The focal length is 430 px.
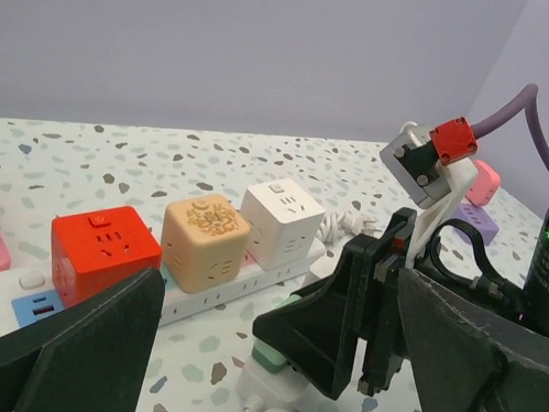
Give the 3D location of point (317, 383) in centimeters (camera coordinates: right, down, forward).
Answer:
(2.6, 10.9, 26.1)

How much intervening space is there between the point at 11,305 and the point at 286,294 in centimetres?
23.3

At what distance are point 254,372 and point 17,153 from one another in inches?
15.00

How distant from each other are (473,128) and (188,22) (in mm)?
496

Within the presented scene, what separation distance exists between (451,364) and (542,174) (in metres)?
0.84

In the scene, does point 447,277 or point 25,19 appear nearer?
point 447,277

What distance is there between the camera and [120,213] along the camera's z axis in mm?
331

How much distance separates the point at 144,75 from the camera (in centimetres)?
62.1

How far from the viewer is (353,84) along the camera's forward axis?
0.77m

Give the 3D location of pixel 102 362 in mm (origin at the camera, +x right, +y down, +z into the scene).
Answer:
(-41, 38, 105)

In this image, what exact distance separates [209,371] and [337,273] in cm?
16.7

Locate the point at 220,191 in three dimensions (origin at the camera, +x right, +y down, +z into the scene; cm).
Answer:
(-6.8, -1.9, 55.2)

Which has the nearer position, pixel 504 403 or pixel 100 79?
pixel 504 403

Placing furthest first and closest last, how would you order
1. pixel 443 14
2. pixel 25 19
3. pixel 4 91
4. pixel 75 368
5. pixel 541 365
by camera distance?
pixel 443 14 → pixel 4 91 → pixel 25 19 → pixel 75 368 → pixel 541 365

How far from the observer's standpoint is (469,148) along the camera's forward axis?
201 millimetres

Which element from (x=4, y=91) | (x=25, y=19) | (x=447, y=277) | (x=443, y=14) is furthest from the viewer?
(x=443, y=14)

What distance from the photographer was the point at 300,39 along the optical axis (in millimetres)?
676

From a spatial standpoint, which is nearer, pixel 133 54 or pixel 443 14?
pixel 133 54

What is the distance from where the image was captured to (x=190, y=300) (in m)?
0.37

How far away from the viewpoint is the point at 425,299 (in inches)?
4.60

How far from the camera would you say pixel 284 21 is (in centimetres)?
64.7

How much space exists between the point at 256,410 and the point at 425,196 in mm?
199

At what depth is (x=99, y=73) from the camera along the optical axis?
1.956 ft
